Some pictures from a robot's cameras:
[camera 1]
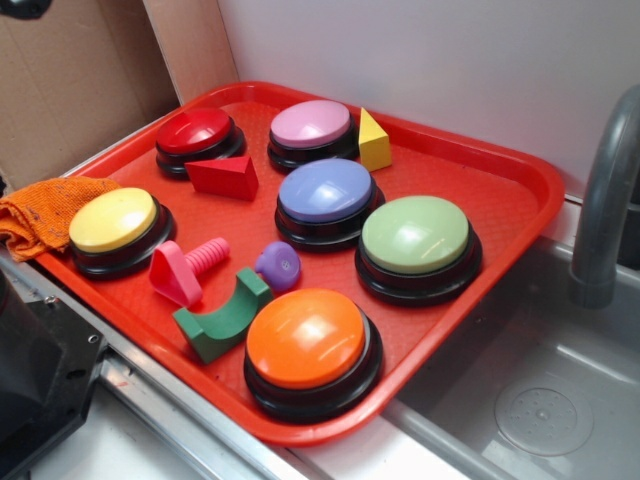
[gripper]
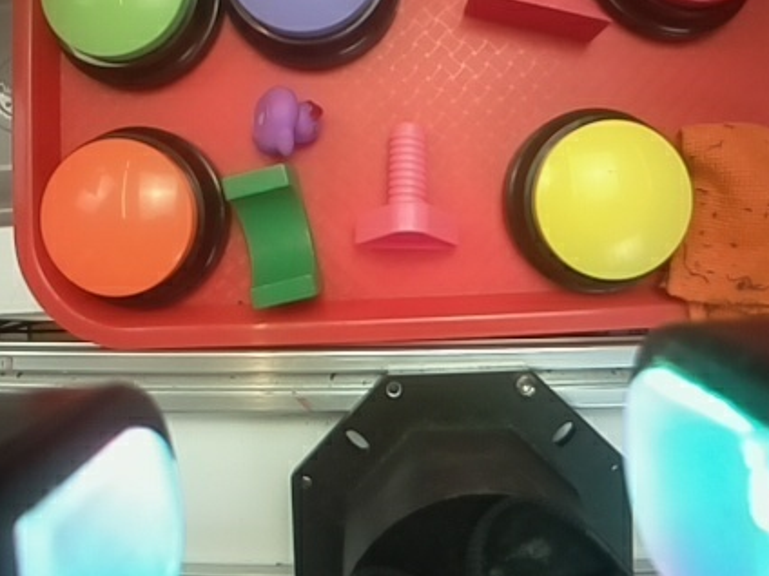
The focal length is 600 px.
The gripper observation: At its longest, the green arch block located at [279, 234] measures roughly 62 mm.
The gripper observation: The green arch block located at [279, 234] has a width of 31 mm.
